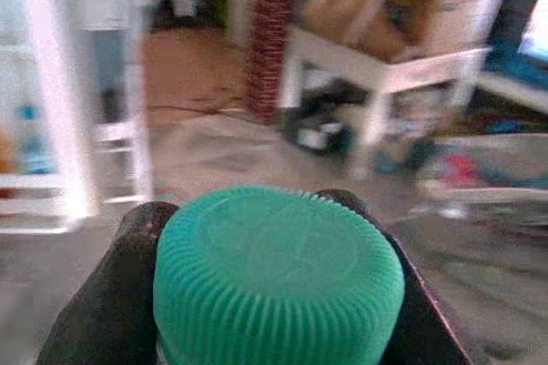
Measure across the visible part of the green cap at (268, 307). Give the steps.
Physical span ≈ 3.2 cm
Edge pixels: (155, 289), (392, 327)
Apparent span = √((392 - 155)² + (327 - 289)²) = 240 px
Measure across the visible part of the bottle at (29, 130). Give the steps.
Physical span ≈ 11.4 cm
Edge pixels: (23, 107), (40, 173)
Apparent span = √((40 - 23)² + (173 - 107)²) = 68 px
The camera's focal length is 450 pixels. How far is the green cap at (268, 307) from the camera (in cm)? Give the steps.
Distance from the camera = focal length × physical span / apparent span = 450 × 3.2 / 240 = 6.0 cm
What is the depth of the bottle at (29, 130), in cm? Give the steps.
Distance from the camera = focal length × physical span / apparent span = 450 × 11.4 / 68 = 75.4 cm
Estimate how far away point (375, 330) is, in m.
0.06
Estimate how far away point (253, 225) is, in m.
0.07
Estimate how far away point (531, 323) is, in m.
1.01
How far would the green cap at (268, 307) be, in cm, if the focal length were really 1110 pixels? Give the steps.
Distance from the camera = focal length × physical span / apparent span = 1110 × 3.2 / 240 = 14.8 cm
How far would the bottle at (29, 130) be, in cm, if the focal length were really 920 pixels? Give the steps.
Distance from the camera = focal length × physical span / apparent span = 920 × 11.4 / 68 = 154.2 cm
